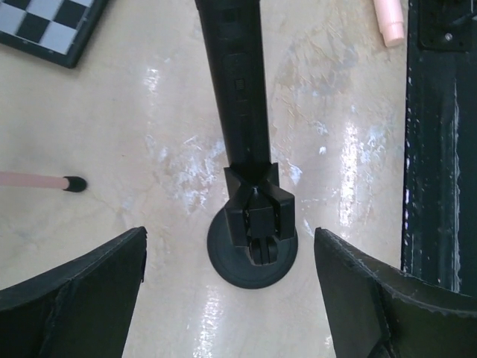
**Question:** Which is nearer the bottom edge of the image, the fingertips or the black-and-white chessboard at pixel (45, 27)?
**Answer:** the fingertips

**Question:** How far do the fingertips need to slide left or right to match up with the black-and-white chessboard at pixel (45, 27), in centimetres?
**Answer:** 25.0 left

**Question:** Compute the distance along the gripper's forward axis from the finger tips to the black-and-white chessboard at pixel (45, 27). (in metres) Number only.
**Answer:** 0.339

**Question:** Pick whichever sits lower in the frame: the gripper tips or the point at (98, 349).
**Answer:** the point at (98, 349)

